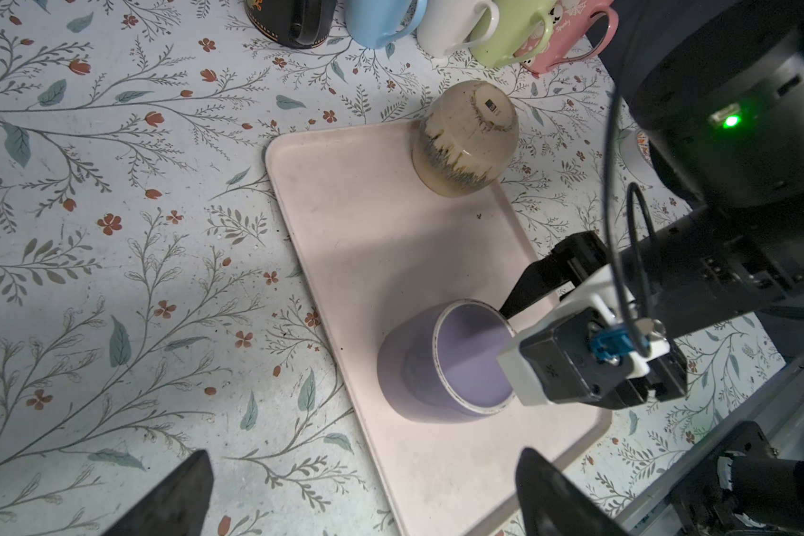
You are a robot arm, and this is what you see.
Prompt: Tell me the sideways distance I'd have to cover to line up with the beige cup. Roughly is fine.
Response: It's 0.10 m to the right.

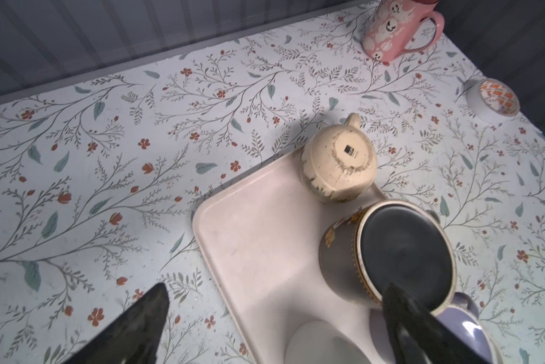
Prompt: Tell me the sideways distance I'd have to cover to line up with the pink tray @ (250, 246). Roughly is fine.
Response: It's 0.03 m to the left.

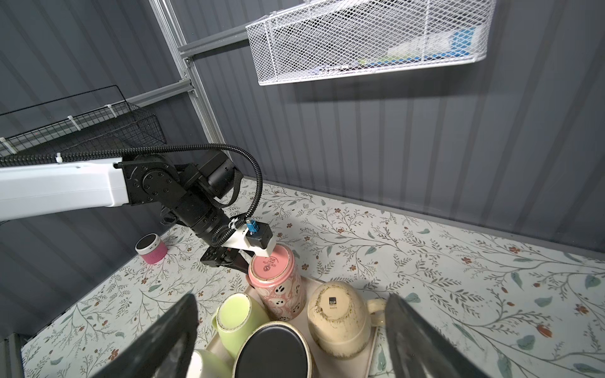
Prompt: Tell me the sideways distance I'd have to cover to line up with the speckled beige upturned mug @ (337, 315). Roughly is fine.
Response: It's 0.06 m to the right.

